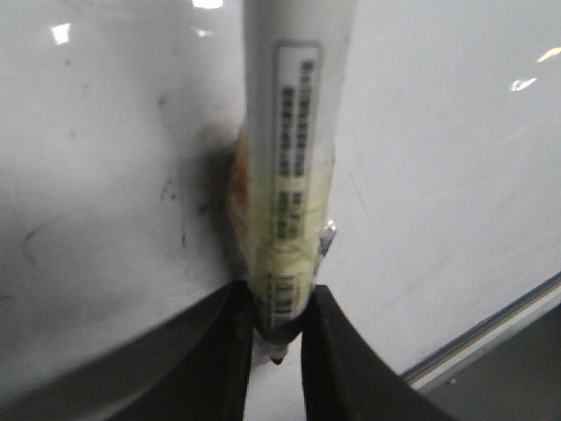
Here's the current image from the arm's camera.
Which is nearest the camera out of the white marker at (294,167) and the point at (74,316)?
the white marker at (294,167)

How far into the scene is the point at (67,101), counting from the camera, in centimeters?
about 7.7cm

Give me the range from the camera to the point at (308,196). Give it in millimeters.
about 71mm

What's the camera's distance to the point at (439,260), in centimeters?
about 16.2cm

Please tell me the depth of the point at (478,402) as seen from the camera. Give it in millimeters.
about 201mm

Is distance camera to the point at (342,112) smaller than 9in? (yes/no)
yes

